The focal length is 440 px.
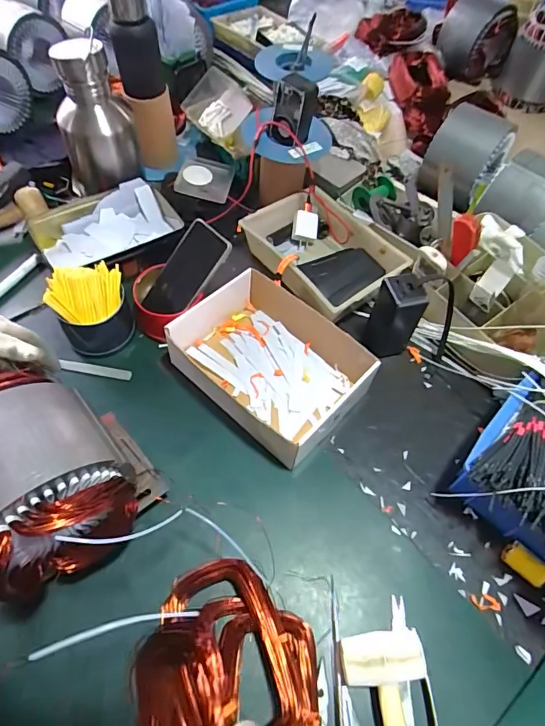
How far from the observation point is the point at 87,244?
74.1 cm

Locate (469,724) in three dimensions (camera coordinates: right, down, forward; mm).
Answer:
(198, 363, 443)

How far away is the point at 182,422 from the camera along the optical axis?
24.38 inches

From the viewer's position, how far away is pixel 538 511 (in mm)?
455

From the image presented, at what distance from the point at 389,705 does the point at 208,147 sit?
0.879m

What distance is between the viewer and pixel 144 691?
1.333 ft

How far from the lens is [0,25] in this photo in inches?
37.01

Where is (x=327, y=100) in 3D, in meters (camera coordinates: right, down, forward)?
(0.108, -0.516, 0.866)

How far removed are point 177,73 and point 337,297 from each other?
0.622m

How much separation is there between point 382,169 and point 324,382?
19.53 inches

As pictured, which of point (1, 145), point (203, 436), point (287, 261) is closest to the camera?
point (203, 436)

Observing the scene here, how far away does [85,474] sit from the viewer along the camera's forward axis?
1.251 ft

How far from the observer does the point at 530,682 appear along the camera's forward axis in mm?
465

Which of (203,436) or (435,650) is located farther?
(203,436)

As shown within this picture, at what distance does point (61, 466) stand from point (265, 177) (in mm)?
638

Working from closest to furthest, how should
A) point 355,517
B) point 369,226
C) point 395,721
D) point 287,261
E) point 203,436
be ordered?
point 395,721, point 355,517, point 203,436, point 287,261, point 369,226

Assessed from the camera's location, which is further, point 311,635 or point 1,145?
point 1,145

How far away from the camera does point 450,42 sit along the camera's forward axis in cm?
110.8

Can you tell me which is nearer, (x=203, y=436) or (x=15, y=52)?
(x=203, y=436)

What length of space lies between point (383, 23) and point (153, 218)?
0.908 meters

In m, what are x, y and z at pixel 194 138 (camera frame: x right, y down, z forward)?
(-0.164, -0.471, 0.925)

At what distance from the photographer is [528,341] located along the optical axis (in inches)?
25.37

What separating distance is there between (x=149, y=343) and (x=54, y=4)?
101.7 cm
